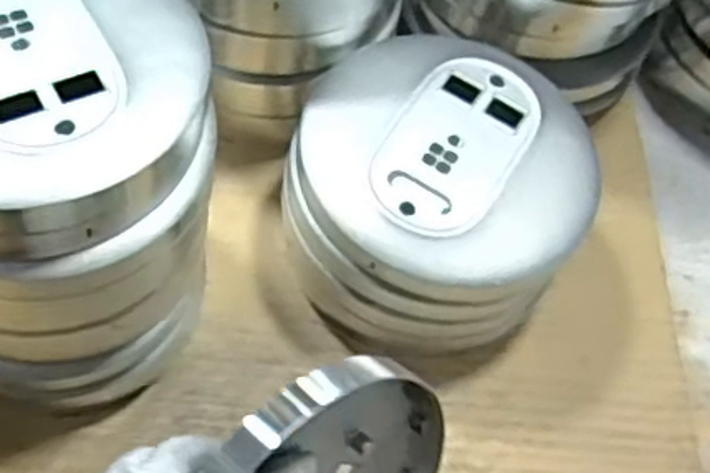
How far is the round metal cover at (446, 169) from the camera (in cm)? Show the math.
Edges: (301, 169), (599, 169)
True size ≈ 13.6 cm
Apparent size = 599 − 301 = 298 px
Focal length ≈ 930 px
Depth = focal length × true size / apparent size = 930 × 13.6 / 298 = 42.4 cm
